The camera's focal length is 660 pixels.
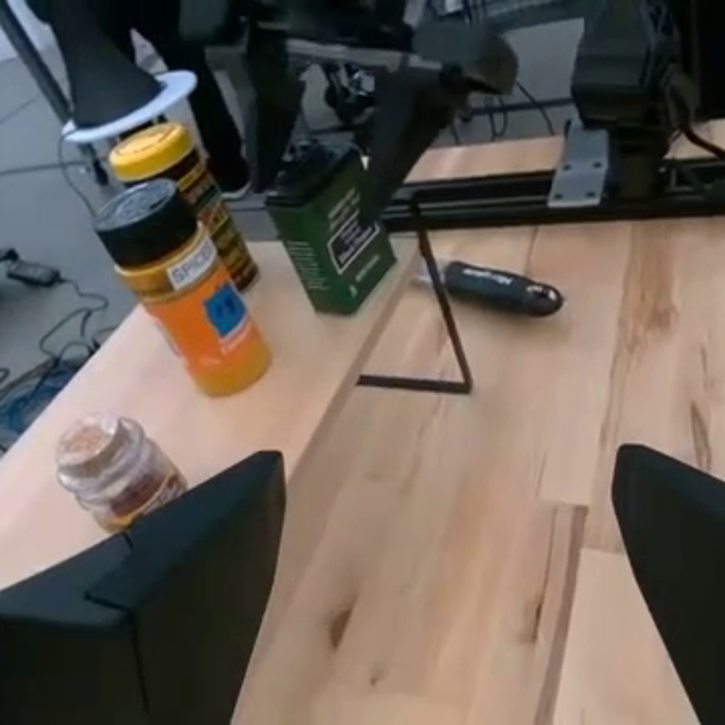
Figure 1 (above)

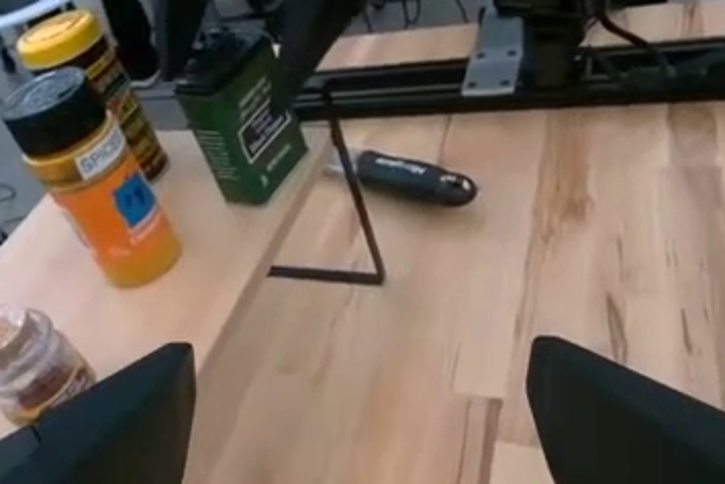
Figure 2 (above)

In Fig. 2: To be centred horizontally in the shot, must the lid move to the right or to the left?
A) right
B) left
A
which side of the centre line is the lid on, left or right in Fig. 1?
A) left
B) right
A
